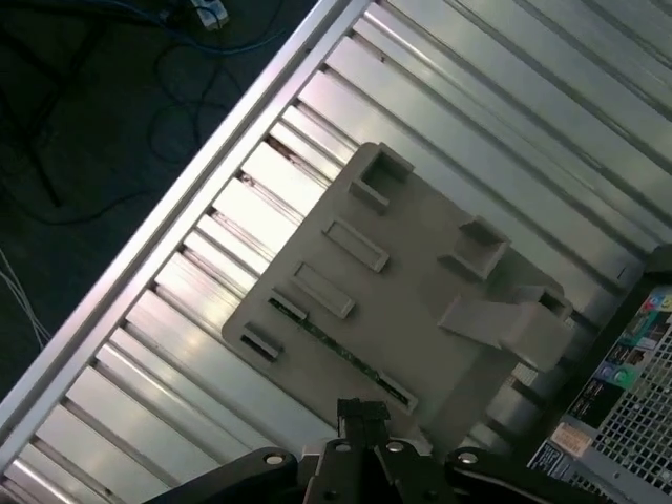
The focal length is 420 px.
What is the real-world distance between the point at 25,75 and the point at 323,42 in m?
1.21

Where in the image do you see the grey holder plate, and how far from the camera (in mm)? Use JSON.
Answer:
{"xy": [420, 305], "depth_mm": 346}

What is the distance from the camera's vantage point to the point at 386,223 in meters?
0.35

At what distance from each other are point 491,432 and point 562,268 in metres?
0.15

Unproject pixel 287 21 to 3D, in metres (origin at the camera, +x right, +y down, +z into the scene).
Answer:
(-0.138, -0.692, 1.208)

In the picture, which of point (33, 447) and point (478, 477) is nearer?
point (478, 477)

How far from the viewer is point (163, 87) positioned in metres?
1.18

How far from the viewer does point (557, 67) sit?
36.6 centimetres

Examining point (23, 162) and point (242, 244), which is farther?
point (23, 162)

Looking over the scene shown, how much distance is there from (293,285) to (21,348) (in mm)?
1183

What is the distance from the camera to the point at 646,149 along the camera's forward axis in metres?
0.36

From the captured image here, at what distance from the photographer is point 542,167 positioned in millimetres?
362

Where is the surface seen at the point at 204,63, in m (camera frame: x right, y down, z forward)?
(-0.374, -0.560, 1.189)

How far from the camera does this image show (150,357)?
1.138 ft

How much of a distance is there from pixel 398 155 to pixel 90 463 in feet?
1.16

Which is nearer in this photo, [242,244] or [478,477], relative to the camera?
[478,477]

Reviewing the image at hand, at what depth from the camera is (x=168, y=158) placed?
1173 mm

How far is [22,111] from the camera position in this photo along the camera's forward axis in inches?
45.46
